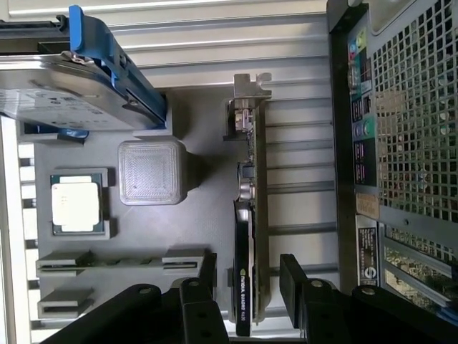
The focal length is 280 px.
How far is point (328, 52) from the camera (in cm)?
24.7
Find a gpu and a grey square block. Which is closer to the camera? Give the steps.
Gpu: pixel (248, 236), depth ≈ 18.8 cm
Grey square block: pixel (151, 173), depth ≈ 12.4 cm
Comparison: 12.4 < 18.8
Answer: grey square block
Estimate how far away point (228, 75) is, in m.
0.266
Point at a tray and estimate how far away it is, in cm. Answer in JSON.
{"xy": [200, 215], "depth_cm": 26.3}
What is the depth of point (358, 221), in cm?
24.8
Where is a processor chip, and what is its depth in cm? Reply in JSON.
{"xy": [75, 203], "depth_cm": 24.8}
